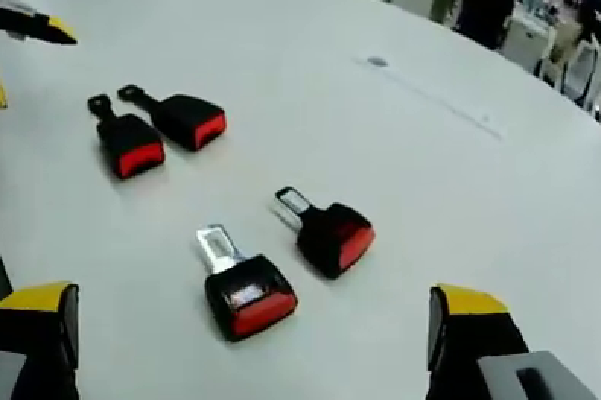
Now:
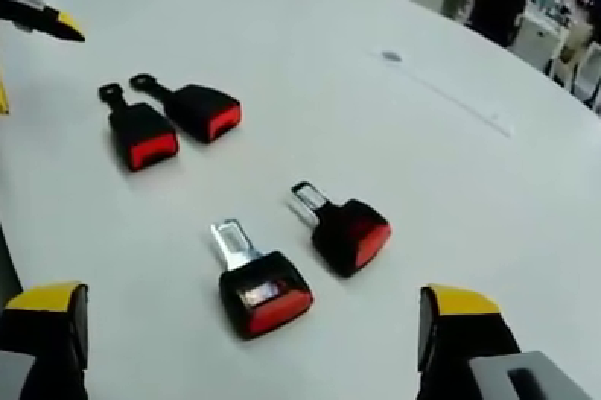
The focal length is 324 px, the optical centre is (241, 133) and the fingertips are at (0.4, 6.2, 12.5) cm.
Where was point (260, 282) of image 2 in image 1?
[244, 285]
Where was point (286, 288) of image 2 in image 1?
[270, 290]
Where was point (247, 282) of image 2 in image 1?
[232, 284]
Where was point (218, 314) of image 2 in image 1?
[205, 316]
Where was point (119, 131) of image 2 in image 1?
[107, 141]
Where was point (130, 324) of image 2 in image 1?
[121, 328]
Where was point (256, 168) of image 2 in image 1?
[242, 174]
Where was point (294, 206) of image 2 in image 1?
[278, 210]
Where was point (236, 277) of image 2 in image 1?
[221, 280]
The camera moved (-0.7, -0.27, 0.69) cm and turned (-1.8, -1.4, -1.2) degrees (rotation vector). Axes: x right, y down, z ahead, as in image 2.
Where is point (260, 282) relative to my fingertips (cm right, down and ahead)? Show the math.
Same point in image 1: (244, 285)
Lens distortion: too large to triangulate
Estimated depth ~ 18.6 cm
Right of the camera ~ 1.1 cm
Down from the camera ~ 9.3 cm
Offset = (right, down, depth) - fingertips = (1.1, 9.3, 18.6) - (0.4, 6.2, 12.5) = (0.7, 3.1, 6.1) cm
Between the fingers? no
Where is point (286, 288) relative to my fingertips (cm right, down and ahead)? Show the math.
Same point in image 1: (270, 290)
Lens distortion: too large to triangulate
Estimated depth ~ 18.5 cm
Right of the camera ~ 2.8 cm
Down from the camera ~ 9.7 cm
Offset = (right, down, depth) - fingertips = (2.8, 9.7, 18.5) - (0.4, 6.2, 12.5) = (2.4, 3.5, 6.0) cm
Between the fingers? no
